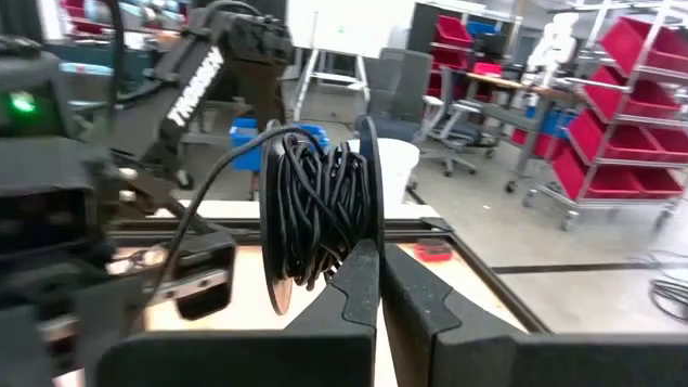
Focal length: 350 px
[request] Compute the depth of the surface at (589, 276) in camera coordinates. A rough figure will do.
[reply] 2.2 meters
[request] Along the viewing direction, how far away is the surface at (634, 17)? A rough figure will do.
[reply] 2.5 meters
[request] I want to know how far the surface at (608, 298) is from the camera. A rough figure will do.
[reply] 2.0 meters
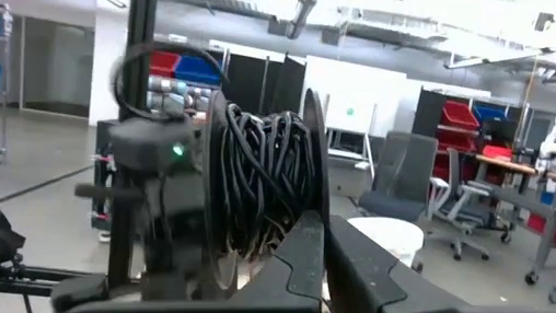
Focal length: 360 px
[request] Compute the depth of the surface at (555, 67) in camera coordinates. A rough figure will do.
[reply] 4.9 meters
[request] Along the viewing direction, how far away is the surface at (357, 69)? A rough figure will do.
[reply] 5.0 meters
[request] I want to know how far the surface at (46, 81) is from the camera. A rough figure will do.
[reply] 5.5 meters
